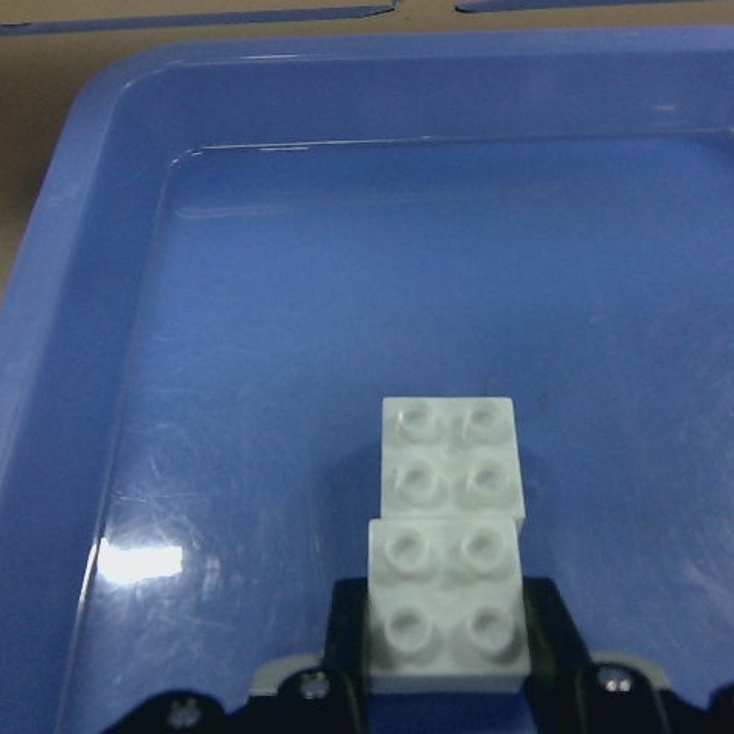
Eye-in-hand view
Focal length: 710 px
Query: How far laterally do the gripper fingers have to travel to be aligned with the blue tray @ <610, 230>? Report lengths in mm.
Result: right by 62
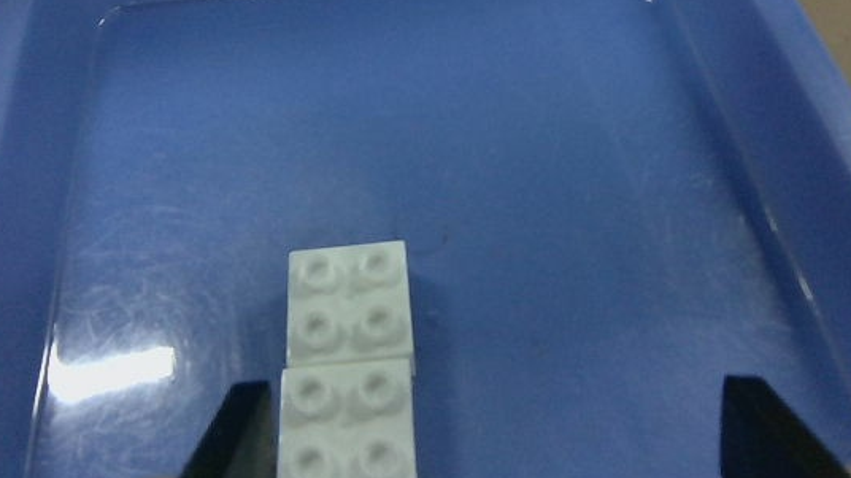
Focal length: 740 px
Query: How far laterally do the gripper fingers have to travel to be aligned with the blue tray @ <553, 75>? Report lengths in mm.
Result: right by 29
